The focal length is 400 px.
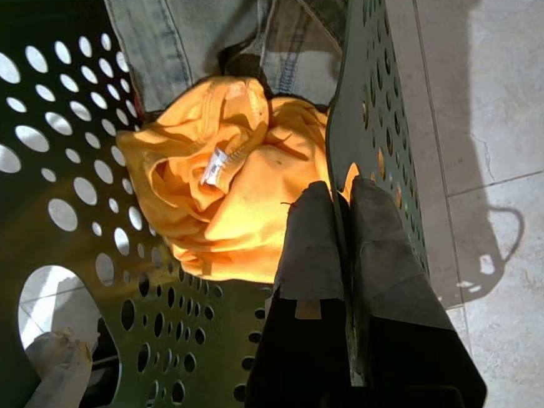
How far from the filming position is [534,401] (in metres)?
0.719

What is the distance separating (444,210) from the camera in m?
0.558

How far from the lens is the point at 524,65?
1.496ft

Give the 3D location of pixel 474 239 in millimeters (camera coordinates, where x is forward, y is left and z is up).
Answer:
(573, -300, -53)

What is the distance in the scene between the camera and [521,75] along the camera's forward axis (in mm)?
462

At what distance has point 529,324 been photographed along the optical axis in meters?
0.636

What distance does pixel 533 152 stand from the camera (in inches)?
19.78

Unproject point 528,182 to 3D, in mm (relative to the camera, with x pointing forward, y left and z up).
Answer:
(522, -350, 30)

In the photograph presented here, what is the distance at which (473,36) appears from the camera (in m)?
0.451

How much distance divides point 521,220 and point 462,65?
245mm

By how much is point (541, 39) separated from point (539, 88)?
57mm

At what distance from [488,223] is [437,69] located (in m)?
0.238

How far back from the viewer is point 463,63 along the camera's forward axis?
0.465 m

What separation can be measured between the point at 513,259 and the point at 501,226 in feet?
0.217

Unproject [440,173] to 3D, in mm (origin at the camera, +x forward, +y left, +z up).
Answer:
(533, -228, 42)

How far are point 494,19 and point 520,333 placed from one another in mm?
507

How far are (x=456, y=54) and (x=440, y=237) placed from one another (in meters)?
0.259

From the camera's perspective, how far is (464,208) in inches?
21.74
